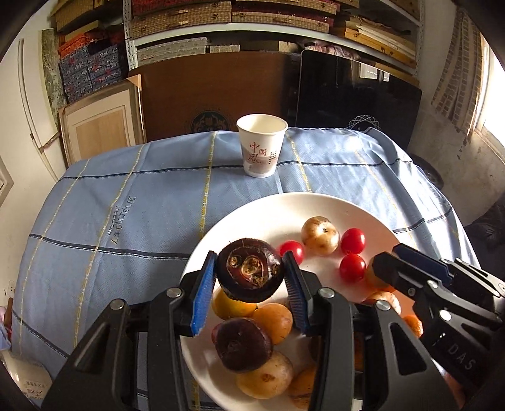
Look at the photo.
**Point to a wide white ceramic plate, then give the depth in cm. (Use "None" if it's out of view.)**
[271, 205], 22 cm

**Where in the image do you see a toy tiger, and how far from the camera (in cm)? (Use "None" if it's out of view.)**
None

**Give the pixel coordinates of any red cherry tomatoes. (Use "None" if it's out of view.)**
[353, 242]

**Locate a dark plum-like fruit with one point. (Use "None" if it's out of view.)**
[242, 346]

